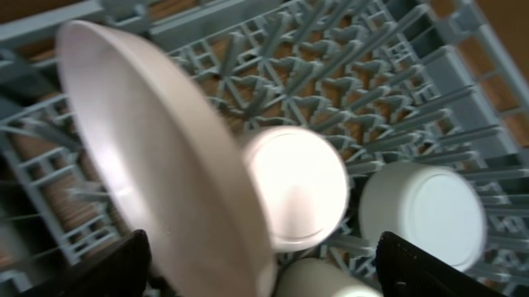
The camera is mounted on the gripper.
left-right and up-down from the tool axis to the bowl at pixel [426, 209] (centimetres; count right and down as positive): [+14.5, +7.8]
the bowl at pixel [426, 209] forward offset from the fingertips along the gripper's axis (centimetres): 12.2
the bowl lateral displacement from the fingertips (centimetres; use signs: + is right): +14.5
